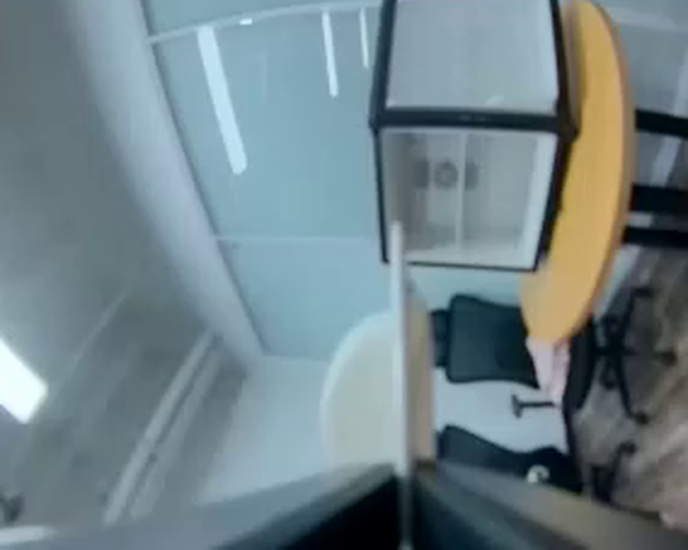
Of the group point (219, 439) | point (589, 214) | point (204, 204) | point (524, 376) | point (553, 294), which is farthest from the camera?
point (219, 439)

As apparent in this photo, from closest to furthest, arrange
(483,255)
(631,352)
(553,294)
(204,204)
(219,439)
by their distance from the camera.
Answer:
(553,294)
(483,255)
(631,352)
(204,204)
(219,439)

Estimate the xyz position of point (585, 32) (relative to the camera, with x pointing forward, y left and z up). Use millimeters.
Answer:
(581, -482, 519)

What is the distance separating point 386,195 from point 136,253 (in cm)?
205.2

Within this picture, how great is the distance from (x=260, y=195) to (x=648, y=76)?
5.807 feet

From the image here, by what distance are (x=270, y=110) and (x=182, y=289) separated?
1.447 metres

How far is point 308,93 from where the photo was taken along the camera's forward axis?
4.650 feet

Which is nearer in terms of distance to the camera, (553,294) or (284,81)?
(553,294)

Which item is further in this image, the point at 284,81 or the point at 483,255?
the point at 284,81

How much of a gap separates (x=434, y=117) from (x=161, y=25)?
140.8 cm

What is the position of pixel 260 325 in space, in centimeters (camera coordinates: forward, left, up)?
(248.9, 57.6, -34.5)

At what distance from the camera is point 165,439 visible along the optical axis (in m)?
2.027

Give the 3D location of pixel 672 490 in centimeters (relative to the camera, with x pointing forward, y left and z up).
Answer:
(91.8, -122.9, -83.3)

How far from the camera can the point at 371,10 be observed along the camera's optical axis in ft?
3.813

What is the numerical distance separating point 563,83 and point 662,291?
1.170 m

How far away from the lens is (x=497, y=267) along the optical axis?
0.923 m

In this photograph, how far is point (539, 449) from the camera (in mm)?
1475

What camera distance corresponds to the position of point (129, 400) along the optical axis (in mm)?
2401

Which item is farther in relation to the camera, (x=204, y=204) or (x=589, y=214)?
(x=204, y=204)

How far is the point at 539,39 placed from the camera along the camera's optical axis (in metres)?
0.656

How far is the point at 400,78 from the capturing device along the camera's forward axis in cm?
74.7

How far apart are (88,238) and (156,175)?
925 mm

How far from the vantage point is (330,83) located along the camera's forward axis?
1.369 metres
